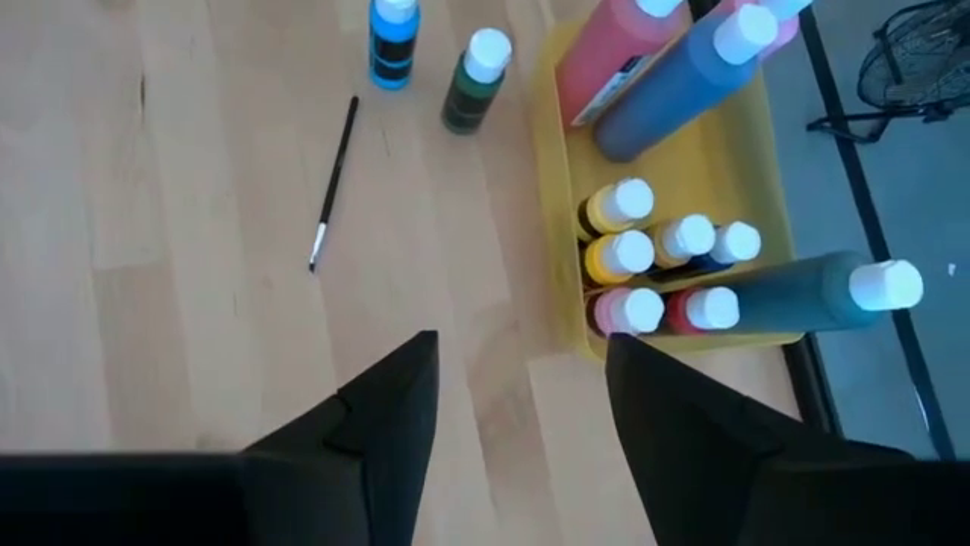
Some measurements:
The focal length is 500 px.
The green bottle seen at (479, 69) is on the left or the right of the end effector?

Left

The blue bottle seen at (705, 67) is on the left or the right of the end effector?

Right

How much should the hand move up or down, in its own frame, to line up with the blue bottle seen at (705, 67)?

Up by 6.6 centimetres

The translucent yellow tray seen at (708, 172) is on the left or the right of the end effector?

Right

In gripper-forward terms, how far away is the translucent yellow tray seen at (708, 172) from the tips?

Around 35.8 centimetres

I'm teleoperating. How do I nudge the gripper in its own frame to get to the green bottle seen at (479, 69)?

Left by 1.3 centimetres, up by 6.6 centimetres, forward by 24.4 centimetres

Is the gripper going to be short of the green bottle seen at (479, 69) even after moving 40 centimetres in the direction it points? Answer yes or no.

No

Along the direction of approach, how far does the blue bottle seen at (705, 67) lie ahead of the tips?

Around 22.8 centimetres

